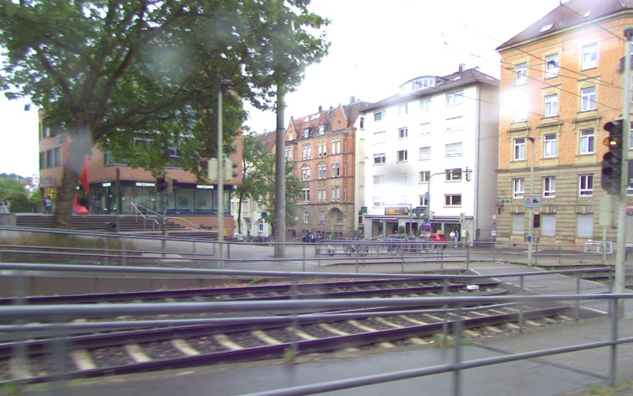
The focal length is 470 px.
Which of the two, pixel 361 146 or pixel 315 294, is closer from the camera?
pixel 315 294

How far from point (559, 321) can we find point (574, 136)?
4095 centimetres

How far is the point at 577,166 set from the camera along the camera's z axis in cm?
4296

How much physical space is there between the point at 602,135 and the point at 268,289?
297 inches

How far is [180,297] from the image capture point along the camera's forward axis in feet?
31.8

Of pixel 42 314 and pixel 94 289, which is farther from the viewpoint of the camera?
pixel 94 289

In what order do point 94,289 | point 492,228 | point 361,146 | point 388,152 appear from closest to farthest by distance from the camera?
point 94,289 → point 492,228 → point 388,152 → point 361,146

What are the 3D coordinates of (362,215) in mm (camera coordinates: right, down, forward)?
(6441, 2430, 65644)

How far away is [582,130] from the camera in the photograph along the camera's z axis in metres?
43.1

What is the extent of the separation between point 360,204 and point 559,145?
26.8m

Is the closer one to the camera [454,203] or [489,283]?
[489,283]

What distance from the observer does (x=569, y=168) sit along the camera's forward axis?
143 ft

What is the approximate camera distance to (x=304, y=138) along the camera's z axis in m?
77.5

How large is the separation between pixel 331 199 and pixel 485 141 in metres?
24.5

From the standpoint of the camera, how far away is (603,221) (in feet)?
30.5

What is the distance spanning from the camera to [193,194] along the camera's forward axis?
45387 millimetres

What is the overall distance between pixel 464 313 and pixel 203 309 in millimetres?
5190

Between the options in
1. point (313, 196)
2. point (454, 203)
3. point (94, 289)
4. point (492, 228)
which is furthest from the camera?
point (313, 196)

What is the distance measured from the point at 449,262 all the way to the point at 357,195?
5079cm

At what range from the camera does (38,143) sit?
52.7 meters

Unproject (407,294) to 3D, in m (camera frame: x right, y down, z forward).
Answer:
(2.15, 2.19, 11.06)

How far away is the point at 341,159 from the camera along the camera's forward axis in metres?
68.7

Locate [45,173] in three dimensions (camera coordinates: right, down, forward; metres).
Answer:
(-28.72, -2.51, 49.35)
